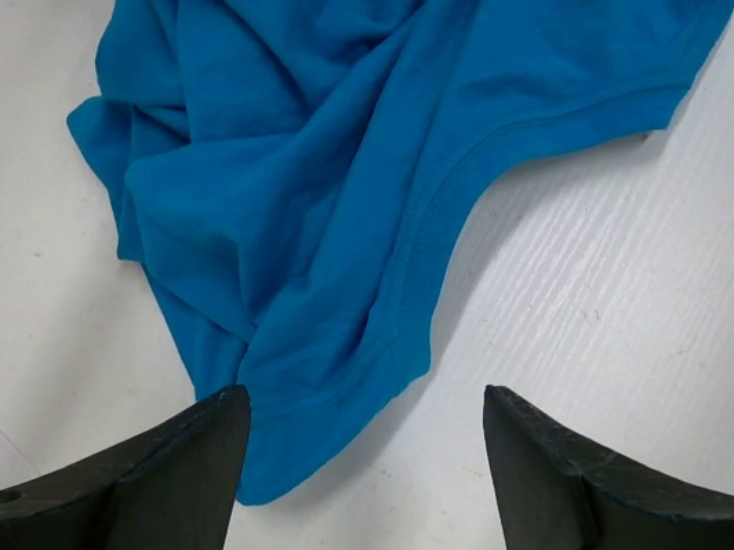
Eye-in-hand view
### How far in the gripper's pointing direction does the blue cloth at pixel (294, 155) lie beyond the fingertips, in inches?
4.4 in.

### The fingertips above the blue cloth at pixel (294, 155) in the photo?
No.

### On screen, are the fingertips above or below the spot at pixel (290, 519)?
Above.

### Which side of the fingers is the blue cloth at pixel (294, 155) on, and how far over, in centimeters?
2.9 cm left.

